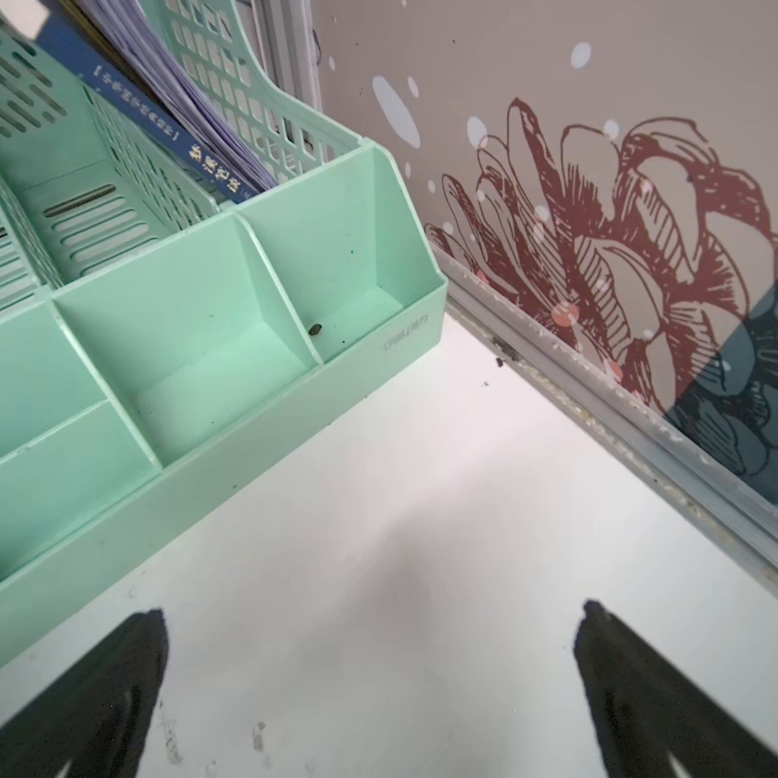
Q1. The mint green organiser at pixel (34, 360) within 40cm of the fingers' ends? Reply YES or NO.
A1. YES.

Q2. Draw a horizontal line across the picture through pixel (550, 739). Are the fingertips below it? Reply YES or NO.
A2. NO.

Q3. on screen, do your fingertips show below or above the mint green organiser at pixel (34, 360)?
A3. Below.

